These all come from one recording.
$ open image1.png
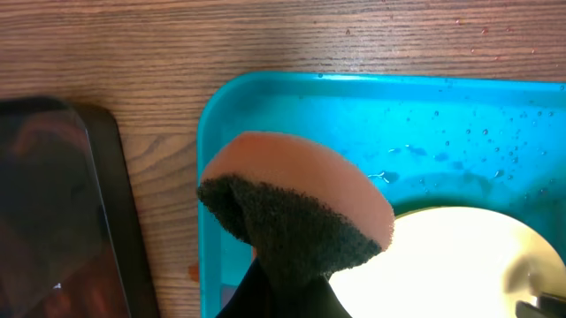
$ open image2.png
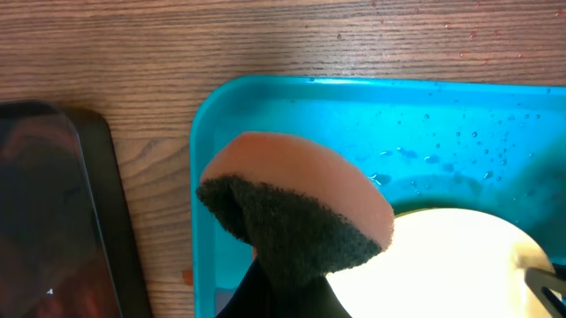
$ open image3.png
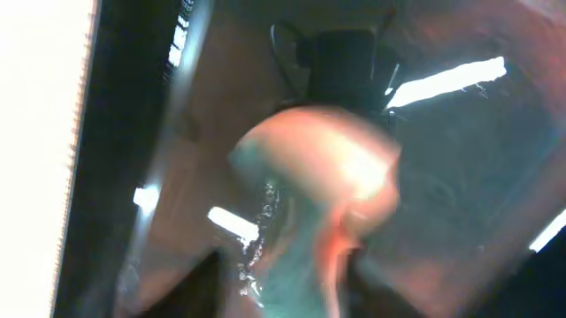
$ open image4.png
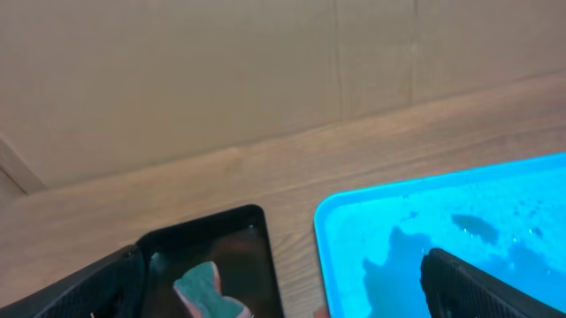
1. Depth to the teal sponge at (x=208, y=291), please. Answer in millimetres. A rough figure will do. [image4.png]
Maybe 328 mm.
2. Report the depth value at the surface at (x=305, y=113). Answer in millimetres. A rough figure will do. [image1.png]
I'd say 210 mm.
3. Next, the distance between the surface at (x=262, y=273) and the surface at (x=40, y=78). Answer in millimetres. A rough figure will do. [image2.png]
Roughly 245 mm in a straight line.
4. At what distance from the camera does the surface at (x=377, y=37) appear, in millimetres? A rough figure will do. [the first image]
Its depth is about 200 mm.
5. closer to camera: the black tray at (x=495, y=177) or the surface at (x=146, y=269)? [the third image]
The black tray at (x=495, y=177) is nearer the lens.
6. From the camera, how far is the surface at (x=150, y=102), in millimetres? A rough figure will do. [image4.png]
Looks like 541 mm.
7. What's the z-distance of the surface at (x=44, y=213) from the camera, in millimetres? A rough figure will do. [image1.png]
Roughly 236 mm.
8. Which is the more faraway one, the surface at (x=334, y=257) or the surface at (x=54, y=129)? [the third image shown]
The surface at (x=54, y=129), by depth.
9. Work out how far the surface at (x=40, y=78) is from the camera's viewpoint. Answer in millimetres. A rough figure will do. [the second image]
213 mm or so.
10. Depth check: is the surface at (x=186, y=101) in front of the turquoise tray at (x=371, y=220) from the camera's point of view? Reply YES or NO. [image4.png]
NO
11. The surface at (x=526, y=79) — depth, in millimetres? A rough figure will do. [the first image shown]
Depth: 201 mm.
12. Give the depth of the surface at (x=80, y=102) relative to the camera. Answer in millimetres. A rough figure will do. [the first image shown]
I'd say 218 mm.
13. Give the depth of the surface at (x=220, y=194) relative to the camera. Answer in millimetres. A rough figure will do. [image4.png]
Its depth is about 501 mm.
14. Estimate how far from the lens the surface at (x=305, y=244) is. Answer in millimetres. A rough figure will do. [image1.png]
Approximately 69 mm.
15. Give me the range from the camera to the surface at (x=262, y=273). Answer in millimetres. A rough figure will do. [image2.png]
It's 72 mm away.
